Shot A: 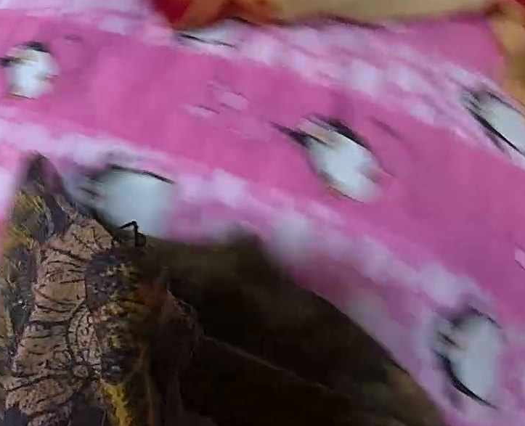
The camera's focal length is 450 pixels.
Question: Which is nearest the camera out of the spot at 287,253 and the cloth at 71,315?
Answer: The cloth at 71,315

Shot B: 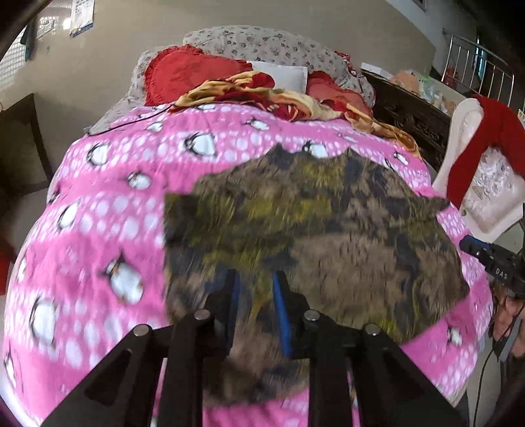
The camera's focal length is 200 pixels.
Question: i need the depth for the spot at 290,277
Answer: 17.9 centimeters

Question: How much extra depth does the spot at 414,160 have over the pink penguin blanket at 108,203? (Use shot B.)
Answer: 31.7 centimeters

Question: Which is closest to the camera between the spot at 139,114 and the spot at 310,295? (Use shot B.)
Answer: The spot at 310,295

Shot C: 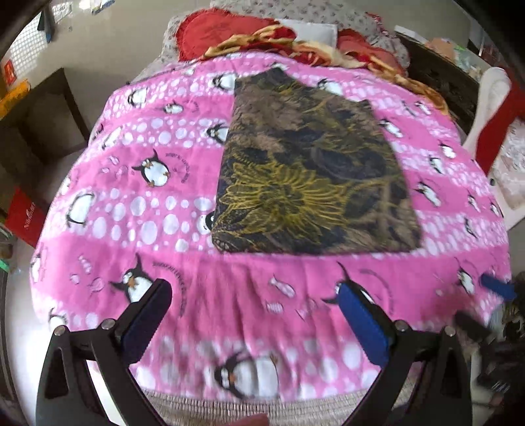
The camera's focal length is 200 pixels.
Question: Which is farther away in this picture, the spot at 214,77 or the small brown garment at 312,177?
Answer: The spot at 214,77

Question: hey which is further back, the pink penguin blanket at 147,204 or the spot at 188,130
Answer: The spot at 188,130

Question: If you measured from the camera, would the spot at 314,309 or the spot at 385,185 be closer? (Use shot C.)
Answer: The spot at 314,309

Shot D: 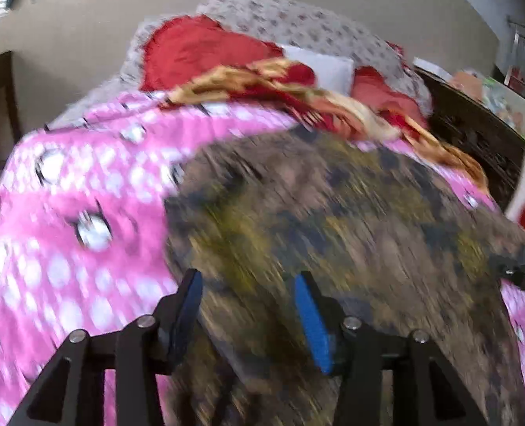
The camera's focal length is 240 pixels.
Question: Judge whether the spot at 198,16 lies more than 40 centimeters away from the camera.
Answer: Yep

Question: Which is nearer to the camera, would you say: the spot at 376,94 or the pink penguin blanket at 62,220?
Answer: The pink penguin blanket at 62,220

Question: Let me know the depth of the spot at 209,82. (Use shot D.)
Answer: 29.0 centimeters

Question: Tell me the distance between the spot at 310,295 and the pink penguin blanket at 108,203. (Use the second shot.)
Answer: 23.8 centimeters

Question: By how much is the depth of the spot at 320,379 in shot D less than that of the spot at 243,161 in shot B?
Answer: 15.6 centimeters

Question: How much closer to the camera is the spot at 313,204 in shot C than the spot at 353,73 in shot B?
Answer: 65.3 centimeters

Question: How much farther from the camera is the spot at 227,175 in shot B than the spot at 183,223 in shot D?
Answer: 8.7 centimeters

